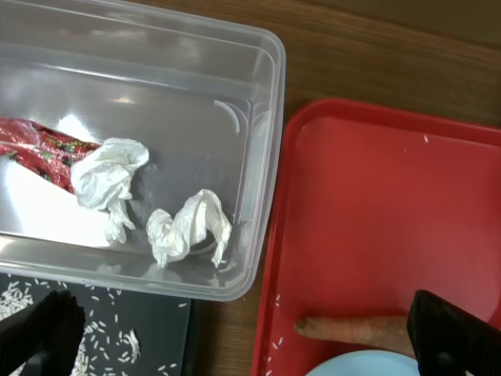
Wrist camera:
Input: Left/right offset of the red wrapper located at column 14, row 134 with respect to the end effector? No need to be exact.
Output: Left by 0.20 metres.
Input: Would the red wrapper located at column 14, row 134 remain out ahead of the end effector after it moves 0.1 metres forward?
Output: Yes.
